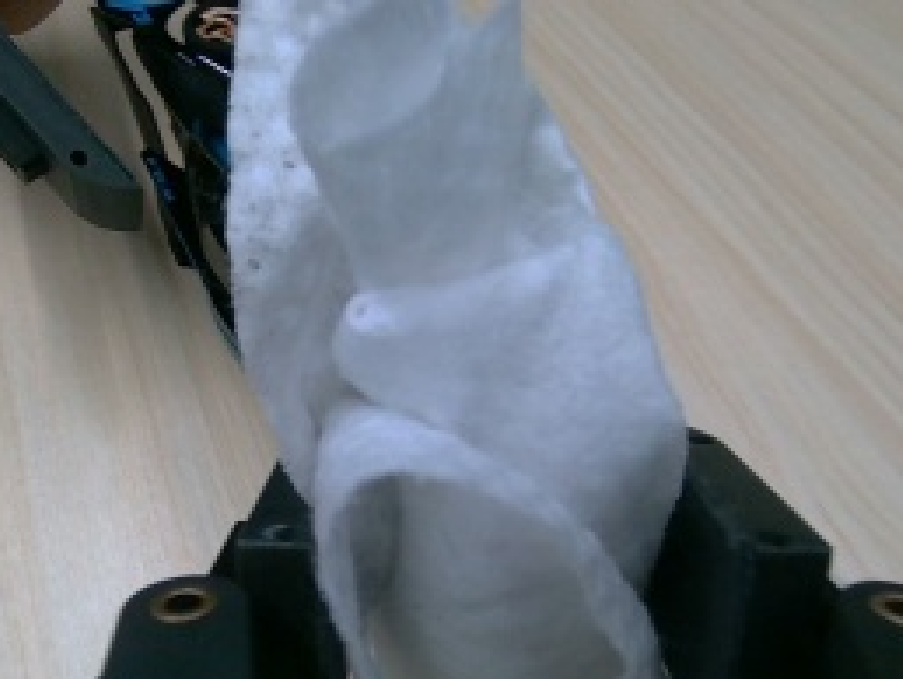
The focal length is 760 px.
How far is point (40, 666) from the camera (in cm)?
14.6
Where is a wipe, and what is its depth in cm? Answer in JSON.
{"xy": [453, 358], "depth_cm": 6.6}
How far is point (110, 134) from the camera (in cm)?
23.5
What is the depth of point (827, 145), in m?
0.223
